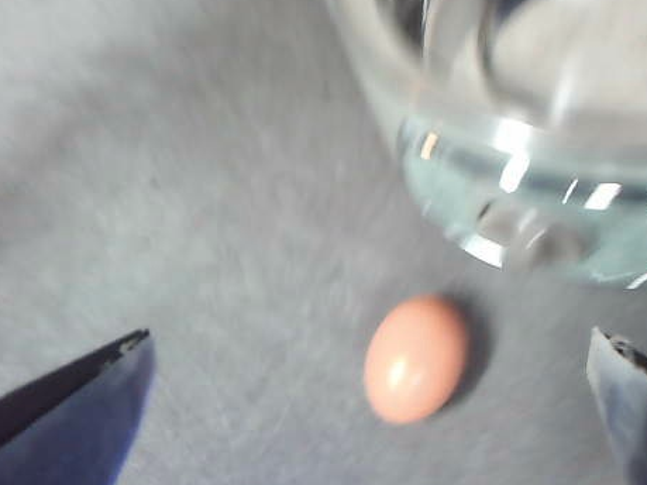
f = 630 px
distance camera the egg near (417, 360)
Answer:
~27.2 cm
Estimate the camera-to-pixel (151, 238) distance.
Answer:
~39.0 cm
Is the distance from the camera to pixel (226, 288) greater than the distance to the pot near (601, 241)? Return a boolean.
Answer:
true
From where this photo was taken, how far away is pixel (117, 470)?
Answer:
~9.9 cm
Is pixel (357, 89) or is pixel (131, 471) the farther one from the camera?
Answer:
pixel (357, 89)
